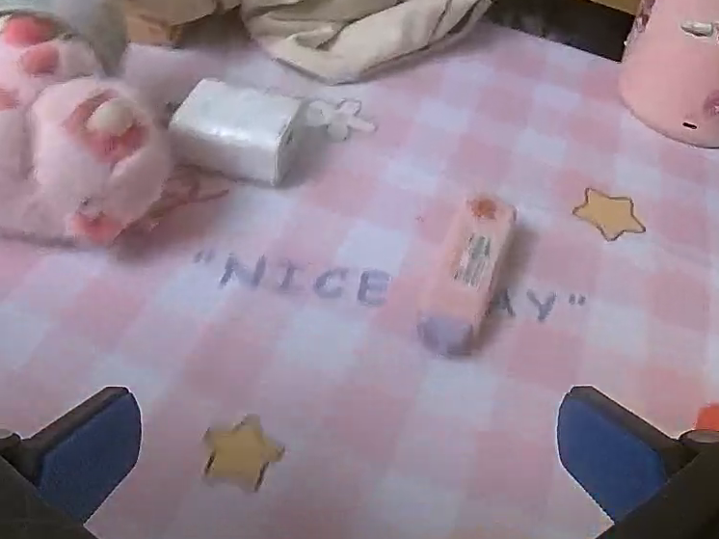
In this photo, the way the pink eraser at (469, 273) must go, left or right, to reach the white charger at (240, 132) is left.
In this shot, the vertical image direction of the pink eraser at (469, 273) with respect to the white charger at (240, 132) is down.
